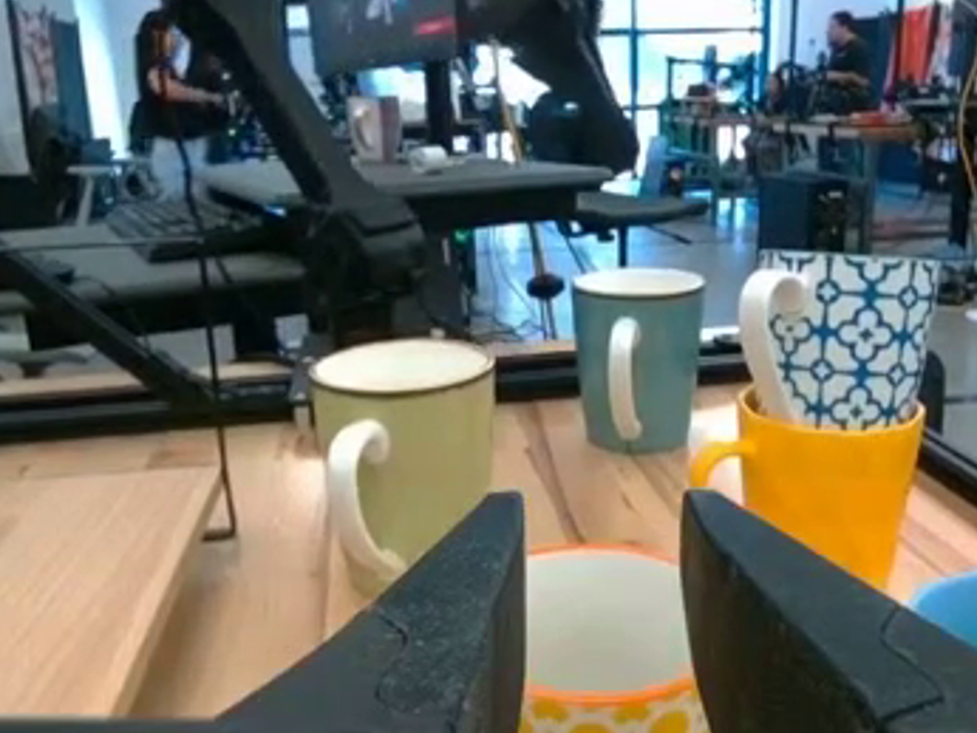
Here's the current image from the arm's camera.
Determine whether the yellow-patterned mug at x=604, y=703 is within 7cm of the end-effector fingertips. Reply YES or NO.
NO
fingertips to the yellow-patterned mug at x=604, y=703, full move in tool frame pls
0.9cm right, 10.5cm down and 9.1cm forward
